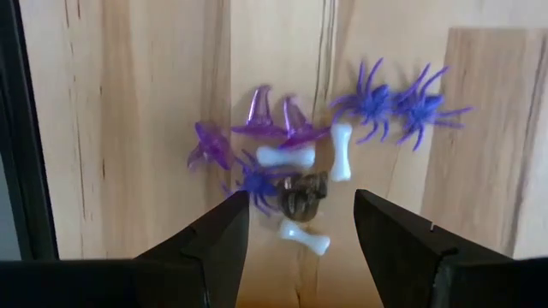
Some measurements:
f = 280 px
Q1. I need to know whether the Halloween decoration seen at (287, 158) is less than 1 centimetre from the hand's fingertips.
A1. no

